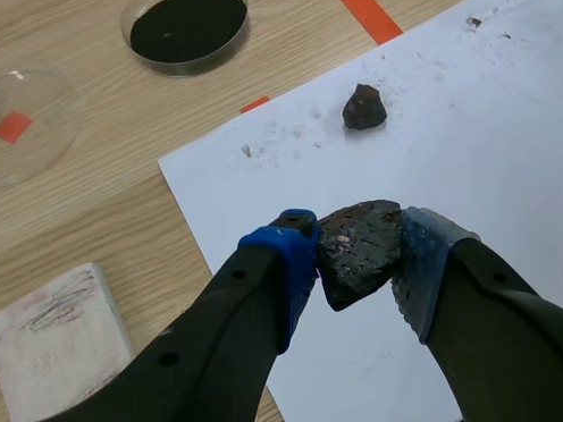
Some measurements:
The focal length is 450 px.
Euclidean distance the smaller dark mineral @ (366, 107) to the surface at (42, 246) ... 20.3 centimetres
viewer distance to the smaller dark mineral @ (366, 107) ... 25.7 centimetres
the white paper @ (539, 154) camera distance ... 24.5 centimetres
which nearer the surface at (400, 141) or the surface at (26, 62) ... The surface at (400, 141)
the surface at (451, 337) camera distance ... 10.9 centimetres
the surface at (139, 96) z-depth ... 30.3 centimetres
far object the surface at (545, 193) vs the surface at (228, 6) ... The surface at (228, 6)
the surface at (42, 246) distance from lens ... 26.7 centimetres
